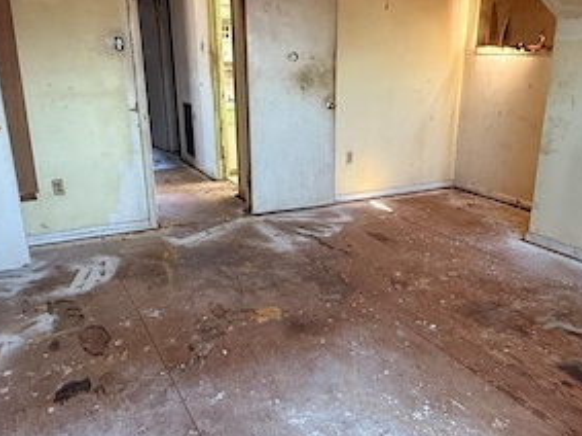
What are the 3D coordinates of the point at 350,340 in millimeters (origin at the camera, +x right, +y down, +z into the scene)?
(302, 593, 2472)

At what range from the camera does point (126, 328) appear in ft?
8.72

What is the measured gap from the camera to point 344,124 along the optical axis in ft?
15.5

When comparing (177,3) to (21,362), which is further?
(177,3)

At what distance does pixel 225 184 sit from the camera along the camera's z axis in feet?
18.2

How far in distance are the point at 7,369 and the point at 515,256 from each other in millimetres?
3039

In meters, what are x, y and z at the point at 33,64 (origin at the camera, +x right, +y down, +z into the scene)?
(-1.67, -1.01, 3.59)

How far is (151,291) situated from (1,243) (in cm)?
103

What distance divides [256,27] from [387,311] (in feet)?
8.38

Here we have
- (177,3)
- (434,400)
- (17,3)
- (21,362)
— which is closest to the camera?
(434,400)

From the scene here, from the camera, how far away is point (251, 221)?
4.35m

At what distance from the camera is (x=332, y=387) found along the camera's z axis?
83.3 inches

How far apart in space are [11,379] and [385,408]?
5.12 ft

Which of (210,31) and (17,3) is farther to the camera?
(210,31)

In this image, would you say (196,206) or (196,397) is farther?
(196,206)

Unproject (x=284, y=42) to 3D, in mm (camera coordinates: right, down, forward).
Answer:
(-23, -1428, 4264)

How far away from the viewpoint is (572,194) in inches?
134

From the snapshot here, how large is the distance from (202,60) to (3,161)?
9.07 ft

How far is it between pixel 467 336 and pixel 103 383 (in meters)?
1.67

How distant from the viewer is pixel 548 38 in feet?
13.9

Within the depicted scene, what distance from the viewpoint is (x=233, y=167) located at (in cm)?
569

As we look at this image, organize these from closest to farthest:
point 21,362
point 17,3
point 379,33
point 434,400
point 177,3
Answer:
point 434,400, point 21,362, point 17,3, point 379,33, point 177,3

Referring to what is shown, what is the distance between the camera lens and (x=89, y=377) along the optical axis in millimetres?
2254
